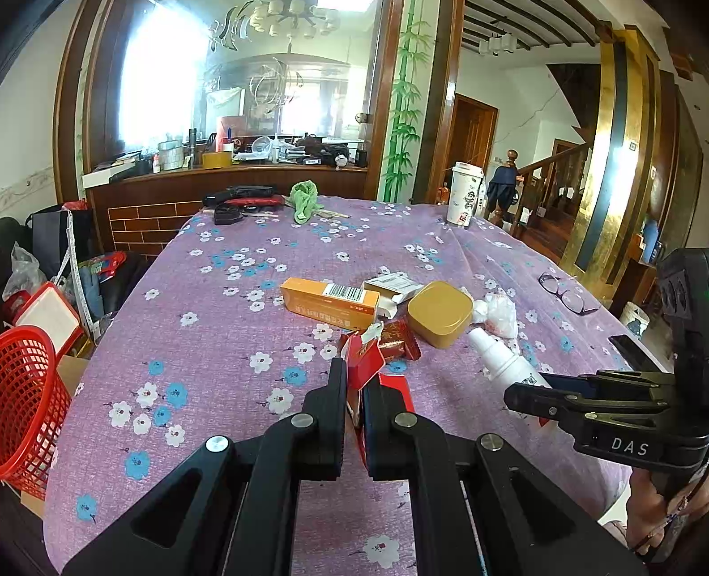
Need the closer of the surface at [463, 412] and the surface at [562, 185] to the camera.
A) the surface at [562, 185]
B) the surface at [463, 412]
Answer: B
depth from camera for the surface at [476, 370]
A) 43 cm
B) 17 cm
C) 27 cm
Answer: C
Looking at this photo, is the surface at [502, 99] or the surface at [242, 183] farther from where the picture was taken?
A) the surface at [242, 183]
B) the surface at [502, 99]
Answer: B
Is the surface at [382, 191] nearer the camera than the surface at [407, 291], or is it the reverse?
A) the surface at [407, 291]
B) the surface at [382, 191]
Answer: A
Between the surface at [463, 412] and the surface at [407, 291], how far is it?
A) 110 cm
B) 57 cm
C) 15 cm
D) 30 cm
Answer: C
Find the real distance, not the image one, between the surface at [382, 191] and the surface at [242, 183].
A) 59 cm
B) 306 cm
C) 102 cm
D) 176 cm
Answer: A
